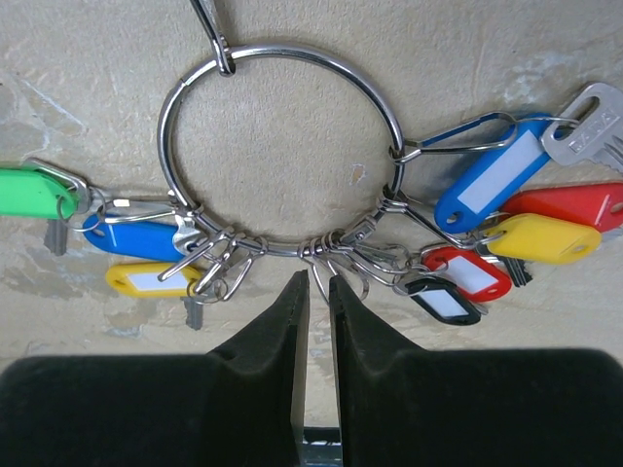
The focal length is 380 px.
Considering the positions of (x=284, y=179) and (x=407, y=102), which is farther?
(x=284, y=179)

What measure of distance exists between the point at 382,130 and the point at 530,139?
0.152 feet

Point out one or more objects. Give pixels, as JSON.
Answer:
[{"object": "keyring", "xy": [176, 107]}]

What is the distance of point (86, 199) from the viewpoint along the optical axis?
14.6 cm

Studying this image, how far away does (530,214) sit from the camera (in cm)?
13.5

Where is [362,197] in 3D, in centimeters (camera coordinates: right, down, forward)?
(1.7, -1.6, 14.3)

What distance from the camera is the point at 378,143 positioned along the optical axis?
127 mm

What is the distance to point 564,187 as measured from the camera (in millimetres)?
137

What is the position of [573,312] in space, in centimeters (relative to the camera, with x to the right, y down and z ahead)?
(12.9, 3.7, 19.0)

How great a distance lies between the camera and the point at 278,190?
0.467 feet

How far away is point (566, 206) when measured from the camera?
139 mm

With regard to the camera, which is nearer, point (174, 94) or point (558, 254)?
point (174, 94)

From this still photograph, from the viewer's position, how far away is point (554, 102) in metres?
0.115

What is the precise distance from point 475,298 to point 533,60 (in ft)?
0.356

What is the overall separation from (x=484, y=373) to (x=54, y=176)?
158 millimetres

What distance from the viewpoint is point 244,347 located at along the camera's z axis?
0.249 ft

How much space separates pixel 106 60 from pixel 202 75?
29 millimetres

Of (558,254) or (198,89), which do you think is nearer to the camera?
(198,89)
